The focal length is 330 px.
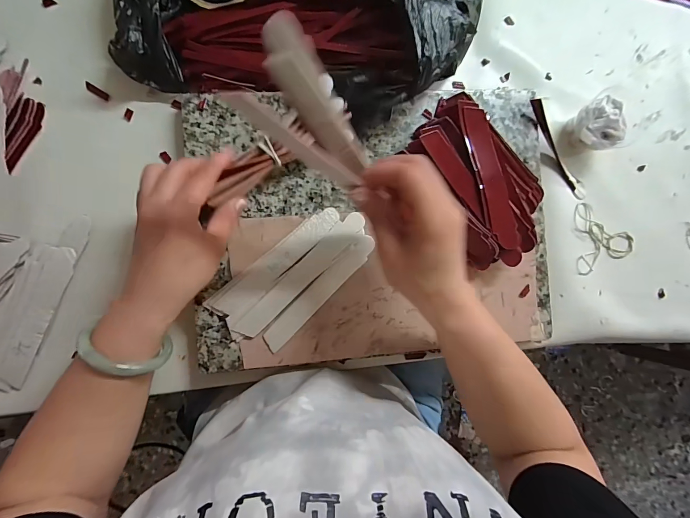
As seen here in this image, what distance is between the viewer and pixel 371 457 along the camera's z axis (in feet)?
0.708

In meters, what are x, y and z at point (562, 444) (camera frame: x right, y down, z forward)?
(0.193, 0.165, 0.292)

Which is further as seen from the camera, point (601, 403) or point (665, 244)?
point (601, 403)

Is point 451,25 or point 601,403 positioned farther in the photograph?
point 601,403

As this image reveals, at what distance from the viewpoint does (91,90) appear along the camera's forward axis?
33.1 cm

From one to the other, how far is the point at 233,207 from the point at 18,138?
22.1 centimetres

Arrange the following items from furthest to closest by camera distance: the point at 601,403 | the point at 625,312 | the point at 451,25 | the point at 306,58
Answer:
the point at 601,403 → the point at 625,312 → the point at 451,25 → the point at 306,58

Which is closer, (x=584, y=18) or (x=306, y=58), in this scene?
(x=306, y=58)

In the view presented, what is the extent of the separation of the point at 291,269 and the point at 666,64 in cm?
53.3

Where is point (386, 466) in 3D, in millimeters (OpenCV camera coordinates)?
(27, 133, 212)

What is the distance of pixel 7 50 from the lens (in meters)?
0.321

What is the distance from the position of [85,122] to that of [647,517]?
1833 millimetres

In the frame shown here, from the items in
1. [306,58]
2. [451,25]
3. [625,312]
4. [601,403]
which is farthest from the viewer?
[601,403]

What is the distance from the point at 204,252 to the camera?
0.268 m

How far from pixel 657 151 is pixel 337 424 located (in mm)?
503

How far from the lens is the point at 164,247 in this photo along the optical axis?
0.247 metres

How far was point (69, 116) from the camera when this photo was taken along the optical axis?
1.077 feet

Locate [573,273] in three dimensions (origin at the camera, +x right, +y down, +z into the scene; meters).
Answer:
(0.268, 0.018, 0.388)

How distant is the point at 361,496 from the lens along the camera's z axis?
0.200m

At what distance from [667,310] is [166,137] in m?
0.613

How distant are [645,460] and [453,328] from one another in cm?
145.0

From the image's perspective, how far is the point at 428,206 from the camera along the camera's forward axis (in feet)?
0.729

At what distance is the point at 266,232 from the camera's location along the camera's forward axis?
333 mm
